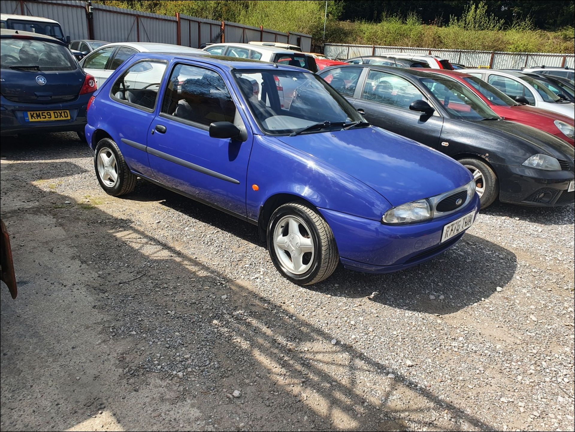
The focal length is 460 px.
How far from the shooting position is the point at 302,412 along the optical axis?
7.99 ft

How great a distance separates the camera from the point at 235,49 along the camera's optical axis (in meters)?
11.6

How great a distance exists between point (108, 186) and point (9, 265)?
8.47ft

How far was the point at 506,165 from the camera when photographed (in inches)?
217

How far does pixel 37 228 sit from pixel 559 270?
16.4 feet

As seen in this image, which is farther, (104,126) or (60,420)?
(104,126)

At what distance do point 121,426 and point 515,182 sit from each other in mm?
5000

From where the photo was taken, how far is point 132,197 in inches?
210

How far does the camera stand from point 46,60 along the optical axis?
6.59 metres

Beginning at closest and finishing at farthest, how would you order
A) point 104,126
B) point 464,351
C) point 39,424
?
point 39,424, point 464,351, point 104,126

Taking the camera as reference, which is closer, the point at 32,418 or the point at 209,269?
the point at 32,418

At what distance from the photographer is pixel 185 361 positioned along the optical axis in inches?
107

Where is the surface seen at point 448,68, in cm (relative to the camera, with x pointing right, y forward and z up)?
(511, 1454, 467)

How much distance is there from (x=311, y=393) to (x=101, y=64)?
8.24 metres

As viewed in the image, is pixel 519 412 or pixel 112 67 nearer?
pixel 519 412

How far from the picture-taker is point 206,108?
13.6 ft

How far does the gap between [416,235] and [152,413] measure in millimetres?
2054

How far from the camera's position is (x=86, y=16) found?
17359 millimetres

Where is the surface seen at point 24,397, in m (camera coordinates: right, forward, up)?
(-1.35, 2.35, -0.93)

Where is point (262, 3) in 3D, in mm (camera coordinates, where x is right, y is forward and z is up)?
(-1873, 33938, 15696)

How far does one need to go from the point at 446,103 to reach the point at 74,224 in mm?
4879

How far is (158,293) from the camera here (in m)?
3.43

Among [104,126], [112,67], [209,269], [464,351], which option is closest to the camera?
[464,351]
